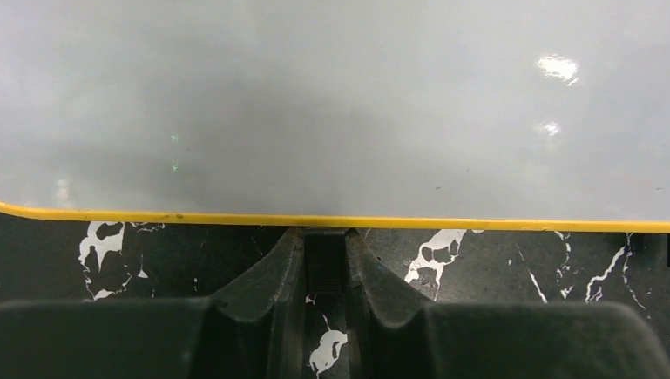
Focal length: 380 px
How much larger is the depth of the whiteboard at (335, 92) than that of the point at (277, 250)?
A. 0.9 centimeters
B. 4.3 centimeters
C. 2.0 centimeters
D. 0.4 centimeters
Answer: B
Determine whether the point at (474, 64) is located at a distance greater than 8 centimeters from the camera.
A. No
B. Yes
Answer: B
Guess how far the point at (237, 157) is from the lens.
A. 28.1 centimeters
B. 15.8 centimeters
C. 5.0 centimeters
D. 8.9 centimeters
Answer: B
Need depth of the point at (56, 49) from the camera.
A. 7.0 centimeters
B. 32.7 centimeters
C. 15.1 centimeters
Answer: C
